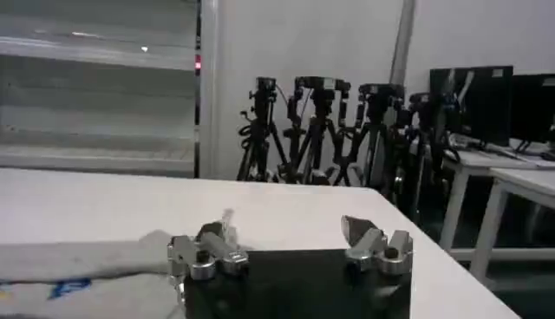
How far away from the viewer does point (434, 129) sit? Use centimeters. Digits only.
136.8

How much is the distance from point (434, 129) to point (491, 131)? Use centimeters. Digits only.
27.1

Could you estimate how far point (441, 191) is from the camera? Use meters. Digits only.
1.277

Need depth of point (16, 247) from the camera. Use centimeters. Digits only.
38.0

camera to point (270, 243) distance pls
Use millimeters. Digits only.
444

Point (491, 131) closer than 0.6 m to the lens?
no

